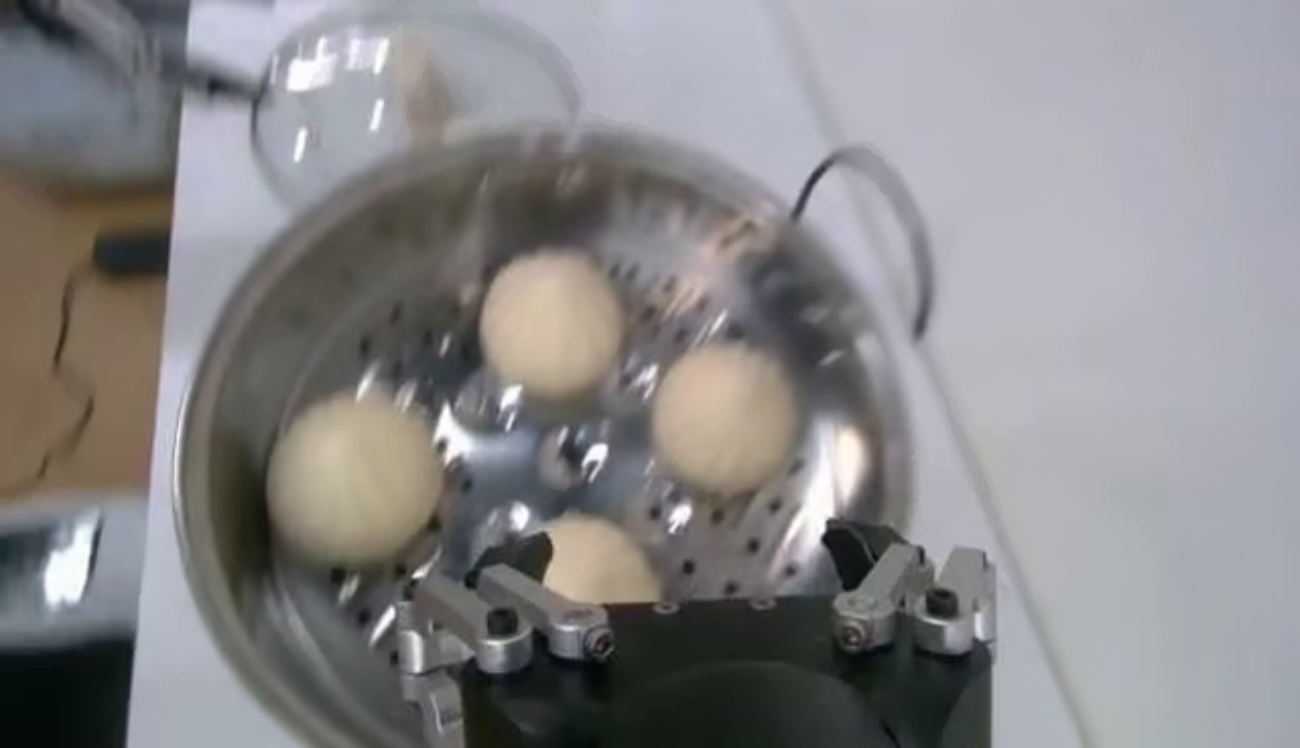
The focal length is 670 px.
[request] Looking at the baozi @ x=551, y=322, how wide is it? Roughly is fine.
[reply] Approximately 7cm.
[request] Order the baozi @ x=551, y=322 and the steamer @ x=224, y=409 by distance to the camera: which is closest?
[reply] The steamer is nearer.
